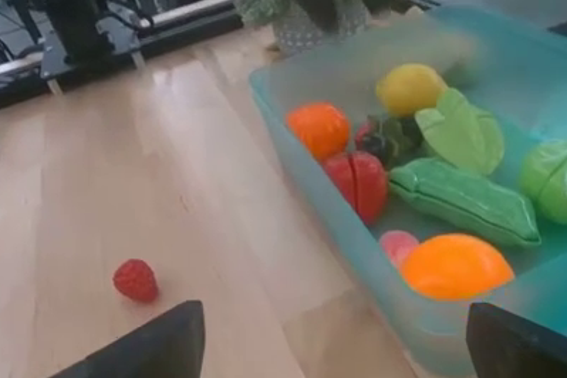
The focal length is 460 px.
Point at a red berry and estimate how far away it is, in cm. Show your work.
Pixel: (134, 276)
Edge pixels: (120, 265), (153, 298)
Size in the image = √((153 - 120)² + (298 - 265)²) = 47 px
True size ≈ 2.9 cm
Distance = focal length × true size / size in the image = 460 × 2.9 / 47 = 28.4 cm
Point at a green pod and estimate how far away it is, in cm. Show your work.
Pixel: (446, 193)
Edge pixels: (392, 169), (538, 231)
Size in the image = √((538 - 392)² + (231 - 169)²) = 159 px
True size ≈ 9.1 cm
Distance = focal length × true size / size in the image = 460 × 9.1 / 159 = 26.3 cm
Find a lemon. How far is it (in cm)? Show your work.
Pixel: (411, 87)
Edge pixels: (386, 109), (434, 71)
Size in the image = √((434 - 386)² + (109 - 71)²) = 61 px
True size ≈ 4.4 cm
Distance = focal length × true size / size in the image = 460 × 4.4 / 61 = 33.2 cm
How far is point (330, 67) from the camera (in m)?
0.36
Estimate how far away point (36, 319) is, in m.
0.29
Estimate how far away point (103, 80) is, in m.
0.59
